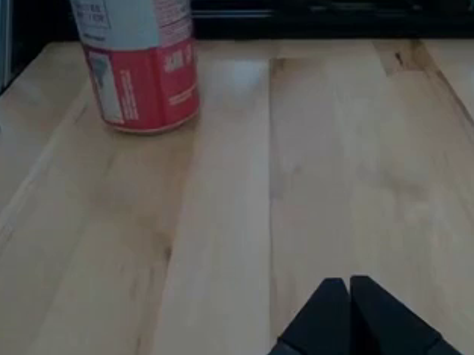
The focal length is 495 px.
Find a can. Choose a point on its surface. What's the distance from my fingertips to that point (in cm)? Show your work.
Where the fingertips would meet: at (332, 298), depth ≈ 10.9 cm
Can: at (127, 30), depth ≈ 26.6 cm
Forward = object depth - fingertip depth = 26.6 - 10.9 = 15.7 cm
Right of the fingertips ≈ -9.5 cm
Down from the fingertips ≈ -11.8 cm
Straight-line distance = sqrt(forward^2 + right^2 + down^2) = sqrt(15.7^2 + (-9.5)^2 + (-11.8)^2) = 21.8 cm
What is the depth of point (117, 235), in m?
0.242
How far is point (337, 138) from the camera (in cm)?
31.4
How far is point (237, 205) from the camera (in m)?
0.261
